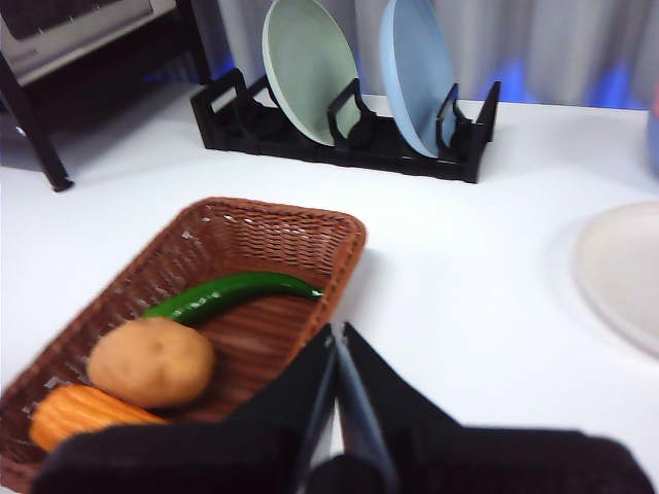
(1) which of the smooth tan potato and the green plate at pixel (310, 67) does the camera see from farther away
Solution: The green plate.
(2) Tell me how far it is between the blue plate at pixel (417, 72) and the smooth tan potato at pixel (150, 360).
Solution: 47.2 cm.
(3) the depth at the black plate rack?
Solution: 62.7 cm.
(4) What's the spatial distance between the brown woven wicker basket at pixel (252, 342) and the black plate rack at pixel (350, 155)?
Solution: 31.8 cm.
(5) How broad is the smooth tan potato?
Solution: 8.5 cm.
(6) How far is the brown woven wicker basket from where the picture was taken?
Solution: 40.1 cm.
